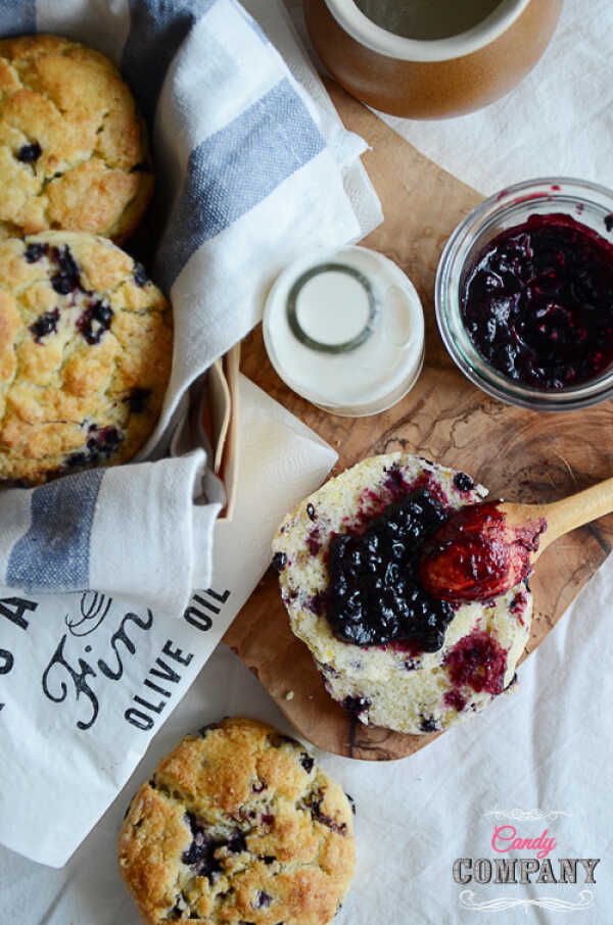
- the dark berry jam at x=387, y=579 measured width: 38 millimeters
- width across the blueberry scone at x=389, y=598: 81 millimeters
